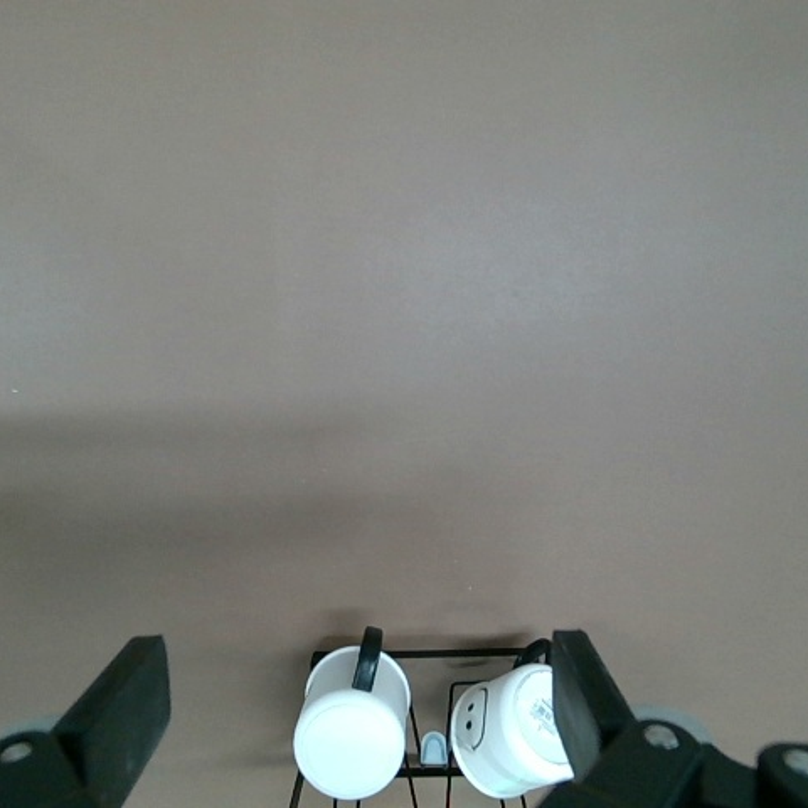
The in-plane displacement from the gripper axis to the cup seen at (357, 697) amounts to 2.3 centimeters left and 20.8 centimeters down.
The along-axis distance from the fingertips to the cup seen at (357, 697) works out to 32.4 centimeters.
